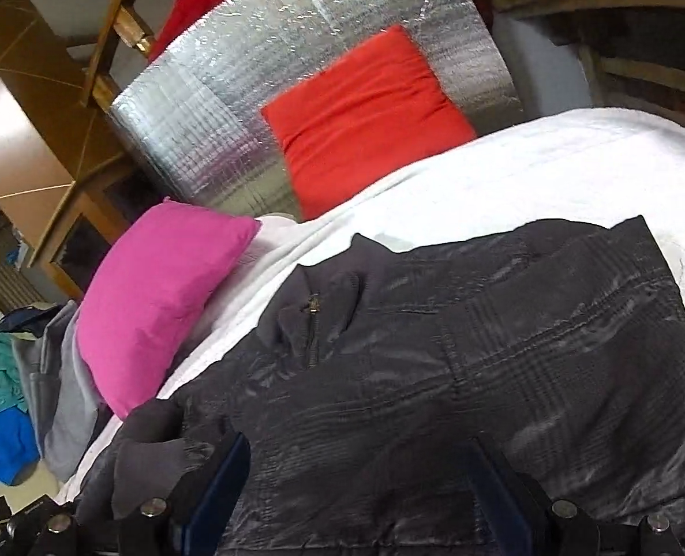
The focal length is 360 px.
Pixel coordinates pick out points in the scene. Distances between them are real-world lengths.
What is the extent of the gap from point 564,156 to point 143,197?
3.459ft

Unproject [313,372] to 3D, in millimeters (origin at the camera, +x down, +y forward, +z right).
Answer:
(73, 269, -23)

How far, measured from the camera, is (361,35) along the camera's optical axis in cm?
70.9

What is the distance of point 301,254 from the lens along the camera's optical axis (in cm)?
53.4

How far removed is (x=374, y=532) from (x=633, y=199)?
345 mm

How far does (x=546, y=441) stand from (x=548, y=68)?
92.4cm

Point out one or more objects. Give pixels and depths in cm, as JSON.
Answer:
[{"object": "white bedspread", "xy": [636, 176], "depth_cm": 26.2}, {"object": "dark grey quilted jacket", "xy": [492, 372], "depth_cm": 17.7}, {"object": "silver foil panel", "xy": [255, 90], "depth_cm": 81.5}, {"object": "red cushion", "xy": [365, 113], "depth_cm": 67.6}]

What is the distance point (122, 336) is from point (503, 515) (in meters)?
0.56

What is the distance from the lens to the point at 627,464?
9.4 cm

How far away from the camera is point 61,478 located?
0.49 metres

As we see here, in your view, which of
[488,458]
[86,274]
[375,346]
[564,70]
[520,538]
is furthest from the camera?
[86,274]

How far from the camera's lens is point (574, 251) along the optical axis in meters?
0.19

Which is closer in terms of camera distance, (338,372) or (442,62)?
(338,372)

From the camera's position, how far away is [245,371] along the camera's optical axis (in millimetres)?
336

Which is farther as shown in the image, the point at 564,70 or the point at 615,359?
the point at 564,70

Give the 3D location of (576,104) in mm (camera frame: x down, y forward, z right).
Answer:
(-490, 704, 597)

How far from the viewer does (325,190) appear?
69.6 cm

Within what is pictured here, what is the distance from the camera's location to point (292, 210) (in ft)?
3.34
